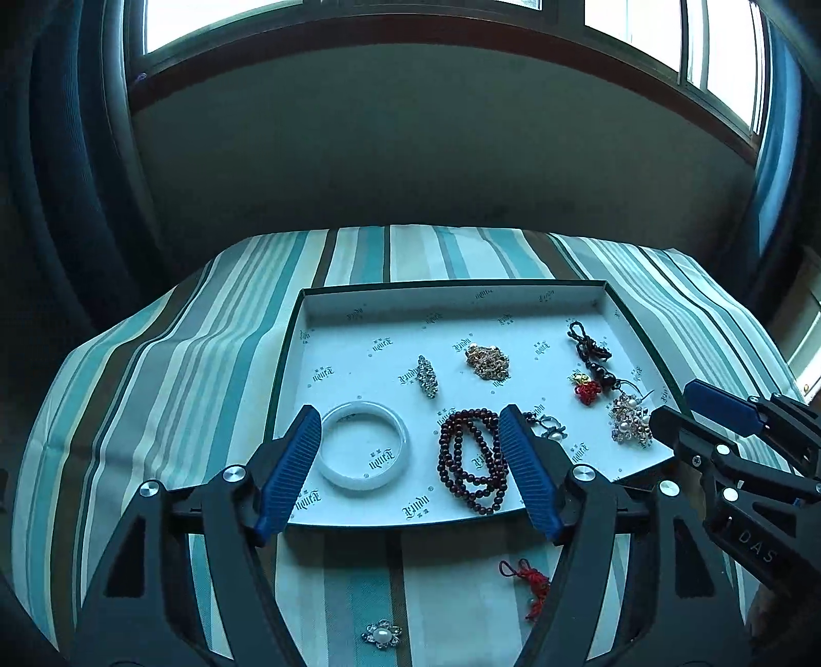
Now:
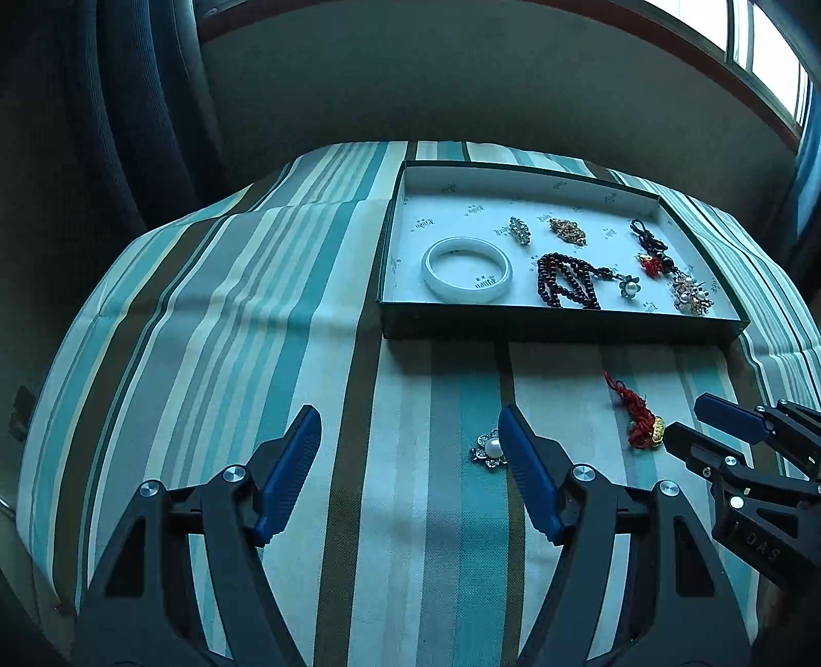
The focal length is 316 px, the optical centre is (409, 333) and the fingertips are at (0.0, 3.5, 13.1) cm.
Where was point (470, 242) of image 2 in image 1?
[367, 407]
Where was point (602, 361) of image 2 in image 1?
[507, 541]
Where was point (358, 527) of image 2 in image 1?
out of view
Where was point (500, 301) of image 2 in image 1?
[396, 484]
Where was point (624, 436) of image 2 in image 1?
[523, 612]
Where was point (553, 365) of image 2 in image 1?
[449, 552]
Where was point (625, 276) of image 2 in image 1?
[549, 423]
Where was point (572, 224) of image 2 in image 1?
[493, 354]
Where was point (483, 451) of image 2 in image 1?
[373, 637]
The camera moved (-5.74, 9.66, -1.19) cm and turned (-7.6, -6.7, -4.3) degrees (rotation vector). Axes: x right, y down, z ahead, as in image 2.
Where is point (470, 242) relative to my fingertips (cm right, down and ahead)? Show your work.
Same point in image 1: (367, 407)
Lens distortion: small
Corrected for the turn = (367, 407) rotated by (7.6, 6.7, 4.3) degrees = (401, 362)
Parallax in y = 362 − 242 = 120 px
Pixels from centre = 362 − 333 = 29 px
Depth = (focal length × move down − pixels from centre × move ahead) ÷ parallax = (316 × 9.66 − 29 × (-1.19)) ÷ 120 = (3052.56 − (-34.51)) ÷ 120 = 3087.07 ÷ 120 = 25.7 cm
Right of the camera ≈ 5.1 cm
Down from the camera ≈ -7.7 cm
From the fingertips = (right, down, depth) − fingertips = (5.1, -7.7, 25.7) − (0.0, 3.5, 13.1) = (5.1, -11.2, 12.6) cm
Would closing now pinch that exact spot? no
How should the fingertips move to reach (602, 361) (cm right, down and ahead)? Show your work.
Same point in image 1: (507, 541)
Lens distortion: too large to triangulate
Estimated depth ≈ 18.7 cm
Right of the camera ≈ 13.2 cm
Down from the camera ≈ 2.0 cm
From the fingertips = (right, down, depth) − fingertips = (13.2, 2.0, 18.7) − (0.0, 3.5, 13.1) = (13.2, -1.5, 5.6) cm
Would closing now pinch that exact spot? no
